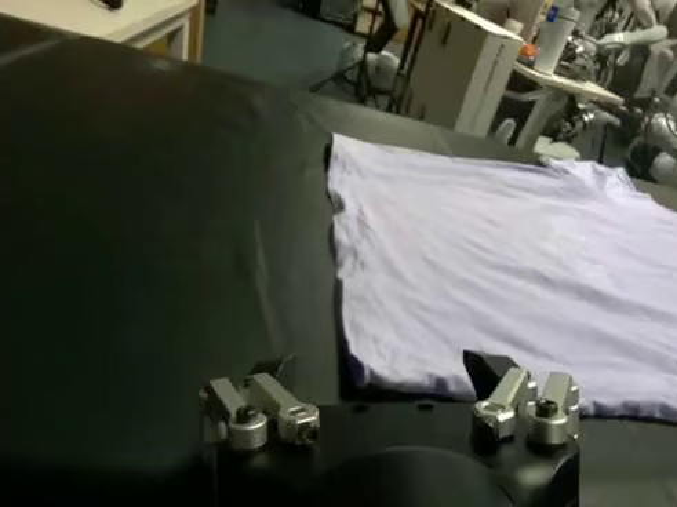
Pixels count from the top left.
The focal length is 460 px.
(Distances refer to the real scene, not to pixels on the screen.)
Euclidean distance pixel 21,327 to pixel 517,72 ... 62.0 inches.
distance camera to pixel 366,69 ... 136.2 inches.
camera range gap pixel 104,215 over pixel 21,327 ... 3.5 inches.
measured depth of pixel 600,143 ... 154.7 inches.
